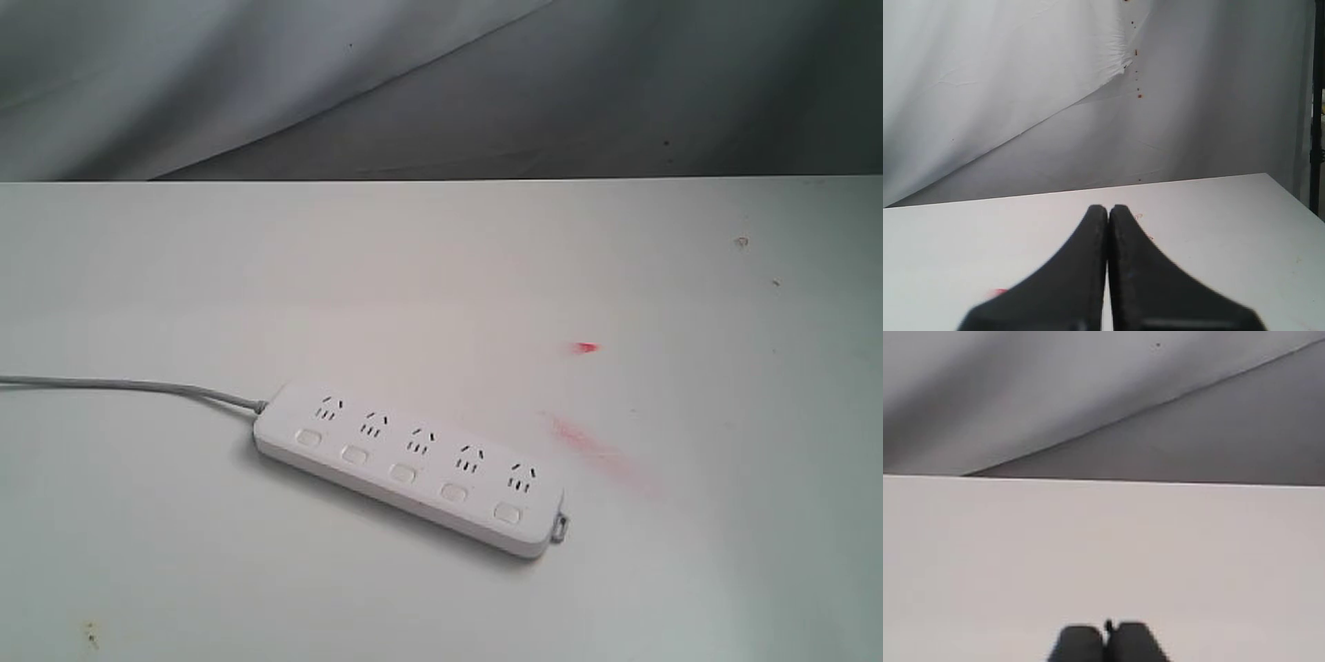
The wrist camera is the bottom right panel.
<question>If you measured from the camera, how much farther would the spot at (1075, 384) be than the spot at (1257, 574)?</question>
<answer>Roughly 27.9 centimeters</answer>
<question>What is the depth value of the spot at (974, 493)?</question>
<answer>Roughly 65.5 centimeters</answer>
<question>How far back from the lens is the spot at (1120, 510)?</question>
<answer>Roughly 64.3 centimeters</answer>
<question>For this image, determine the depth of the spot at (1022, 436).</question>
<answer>Roughly 85.7 centimeters</answer>
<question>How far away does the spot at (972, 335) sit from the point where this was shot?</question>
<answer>Roughly 79.9 centimeters</answer>
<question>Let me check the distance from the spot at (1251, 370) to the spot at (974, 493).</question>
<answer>Roughly 37.4 centimeters</answer>
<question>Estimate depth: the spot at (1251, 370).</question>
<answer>Roughly 86.5 centimeters</answer>
